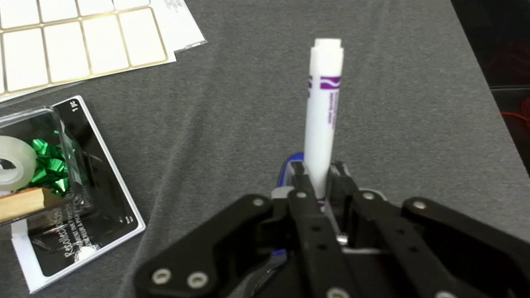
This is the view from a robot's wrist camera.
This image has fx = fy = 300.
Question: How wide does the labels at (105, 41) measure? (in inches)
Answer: 1.9 inches wide.

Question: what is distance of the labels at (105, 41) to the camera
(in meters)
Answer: Maybe 0.431 meters.

